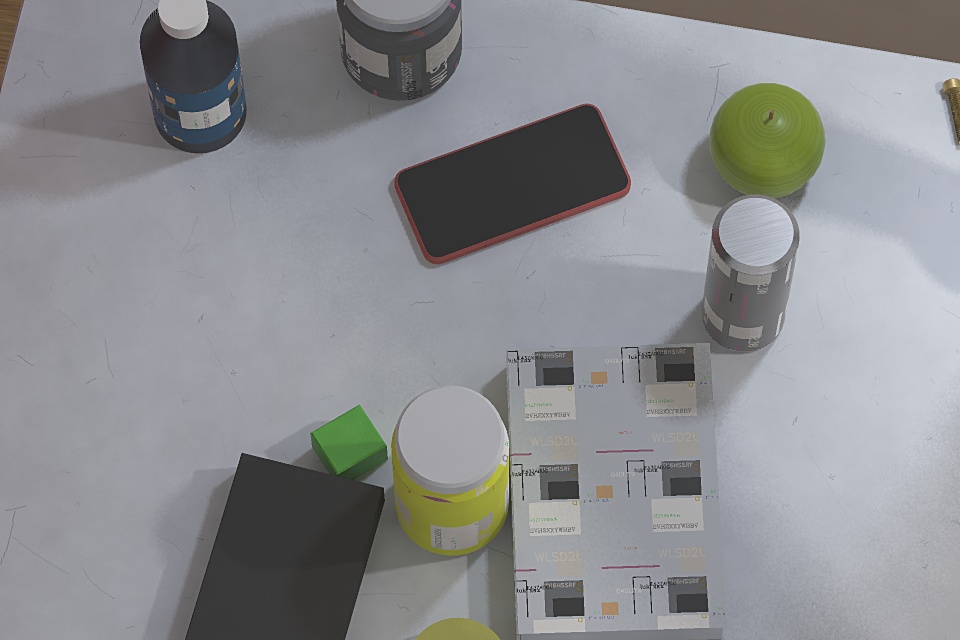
**Question:** Find the distance between the bottle at <193, 74> and the camera.
**Answer:** Around 235 centimetres.

**Question:** What's the depth of the book at <615, 493> in this frame?
**Answer:** Around 233 centimetres.

**Question:** Quick one: depth of the point at <397, 56>?
**Answer:** Around 240 centimetres.

